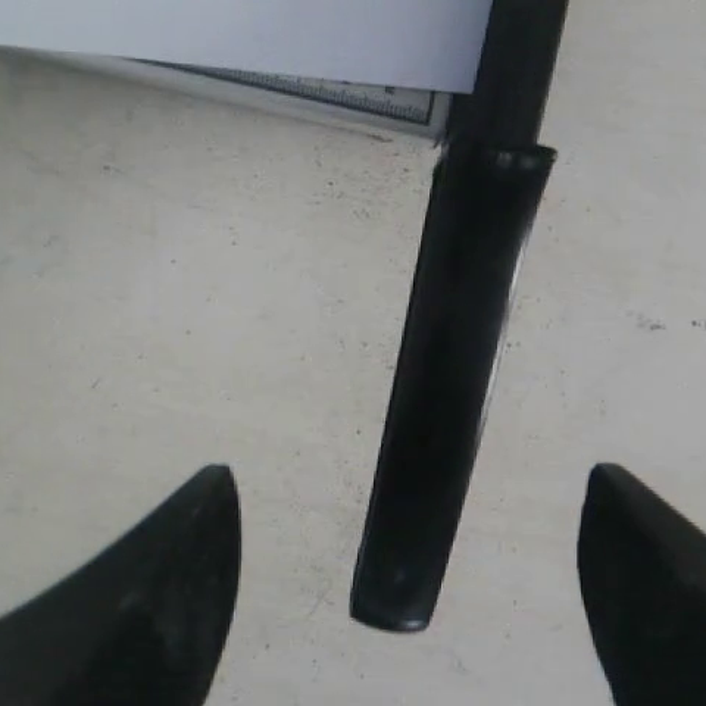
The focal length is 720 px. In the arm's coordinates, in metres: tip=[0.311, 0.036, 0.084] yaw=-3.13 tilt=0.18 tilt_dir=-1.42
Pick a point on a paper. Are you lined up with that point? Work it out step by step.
Paper: at (386, 43)
Going straight down, the gripper lands at: (413, 464)
Offset right in the image ≈ -0.009 m
Offset up in the image ≈ 0.085 m
Image right, in the arm's axes = (cos(yaw), sin(yaw)) = (cos(-3.13), sin(-3.13)) = (-1.000, -0.012)
Image up, in the arm's axes = (-sin(yaw), cos(yaw)) = (0.012, -1.000)
Move = offset right * image right + offset up * image up = -0.009 * (-1.000, -0.012) + 0.085 * (0.012, -1.000) = (0.010, -0.085) m
Goal = tip + move = (0.311, 0.036) + (0.010, -0.085) = (0.321, -0.049) m
Distance to move = sqrt(0.010^2 + (-0.085)^2) = 0.086 m
Lined up (within 0.02 m)? 0.086 >= 0.02, so no
